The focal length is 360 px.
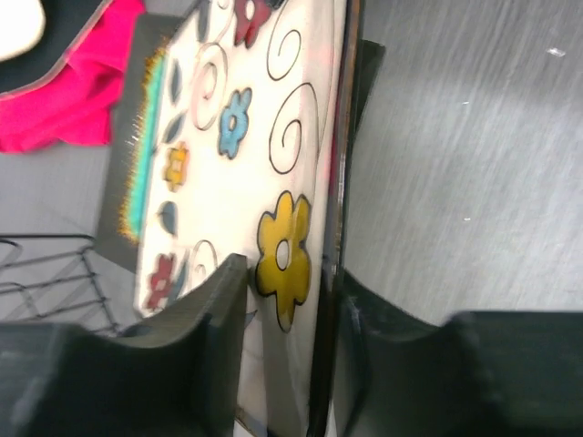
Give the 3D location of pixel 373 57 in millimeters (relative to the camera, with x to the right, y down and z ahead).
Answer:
(49, -98, 215)

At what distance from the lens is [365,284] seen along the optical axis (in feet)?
0.857

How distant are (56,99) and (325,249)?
370mm

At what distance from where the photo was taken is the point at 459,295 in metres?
0.236

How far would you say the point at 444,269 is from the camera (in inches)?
9.44

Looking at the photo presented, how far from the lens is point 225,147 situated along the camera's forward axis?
0.603 ft

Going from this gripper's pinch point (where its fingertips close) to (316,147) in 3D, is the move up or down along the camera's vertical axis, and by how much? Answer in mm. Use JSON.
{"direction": "up", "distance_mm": 43}

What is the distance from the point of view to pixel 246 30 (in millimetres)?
179

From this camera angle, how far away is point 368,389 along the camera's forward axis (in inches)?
2.52

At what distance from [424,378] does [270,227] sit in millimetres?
99

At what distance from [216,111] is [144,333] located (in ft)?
0.507

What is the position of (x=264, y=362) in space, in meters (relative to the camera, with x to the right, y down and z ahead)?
(-0.010, 0.052, 0.131)

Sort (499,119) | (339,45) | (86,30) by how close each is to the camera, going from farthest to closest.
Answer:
(86,30) → (499,119) → (339,45)

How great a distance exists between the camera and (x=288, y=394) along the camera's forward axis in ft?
0.392

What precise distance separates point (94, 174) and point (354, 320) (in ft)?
1.217

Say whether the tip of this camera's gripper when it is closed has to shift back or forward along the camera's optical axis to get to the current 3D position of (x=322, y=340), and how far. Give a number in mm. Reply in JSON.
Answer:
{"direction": "back", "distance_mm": 40}

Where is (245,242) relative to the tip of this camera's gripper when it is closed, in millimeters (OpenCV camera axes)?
(-17, -9, 8)

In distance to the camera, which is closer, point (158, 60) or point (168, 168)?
point (168, 168)

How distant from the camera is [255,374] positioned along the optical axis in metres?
0.135

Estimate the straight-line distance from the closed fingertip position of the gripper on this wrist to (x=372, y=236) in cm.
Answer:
12.5

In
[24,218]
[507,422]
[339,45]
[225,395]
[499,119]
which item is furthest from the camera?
[24,218]

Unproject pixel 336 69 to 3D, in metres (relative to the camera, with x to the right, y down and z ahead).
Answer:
(0.015, -0.051, 0.120)

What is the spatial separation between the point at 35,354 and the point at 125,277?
0.357 m

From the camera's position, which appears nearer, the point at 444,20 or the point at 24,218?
the point at 444,20

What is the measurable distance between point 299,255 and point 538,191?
0.585 feet

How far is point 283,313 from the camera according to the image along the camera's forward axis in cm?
12.5

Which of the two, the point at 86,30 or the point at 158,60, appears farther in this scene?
the point at 86,30
